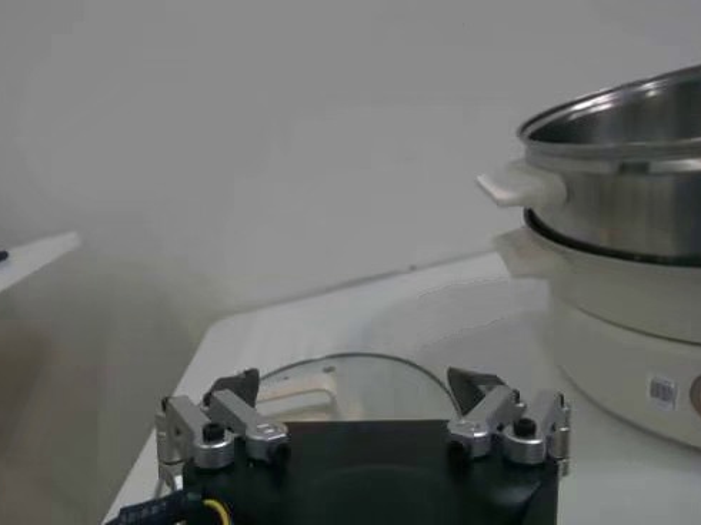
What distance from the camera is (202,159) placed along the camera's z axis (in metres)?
0.688

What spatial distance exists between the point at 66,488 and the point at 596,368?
99.4 centimetres

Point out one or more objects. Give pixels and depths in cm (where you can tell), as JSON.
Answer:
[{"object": "cover", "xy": [340, 385]}, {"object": "steamer", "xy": [668, 157], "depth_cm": 26.0}]

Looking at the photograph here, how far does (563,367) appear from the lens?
408 mm

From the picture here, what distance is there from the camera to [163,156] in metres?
0.686

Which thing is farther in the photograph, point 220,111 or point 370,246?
point 370,246

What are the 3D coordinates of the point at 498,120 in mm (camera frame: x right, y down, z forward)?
(207, -198, 672)

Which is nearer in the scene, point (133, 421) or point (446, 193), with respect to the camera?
point (446, 193)

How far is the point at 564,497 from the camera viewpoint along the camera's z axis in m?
0.323

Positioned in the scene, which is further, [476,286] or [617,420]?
[476,286]

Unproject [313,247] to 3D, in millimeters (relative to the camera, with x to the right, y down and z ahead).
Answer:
(-59, -23, 732)

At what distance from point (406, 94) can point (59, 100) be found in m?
0.498

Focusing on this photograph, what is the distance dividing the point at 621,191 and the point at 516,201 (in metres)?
0.067

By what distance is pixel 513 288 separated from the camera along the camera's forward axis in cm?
60.7

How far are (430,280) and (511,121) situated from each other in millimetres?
249

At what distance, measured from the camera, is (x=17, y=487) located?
0.896m

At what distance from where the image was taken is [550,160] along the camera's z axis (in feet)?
1.064

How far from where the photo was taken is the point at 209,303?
76.2 cm
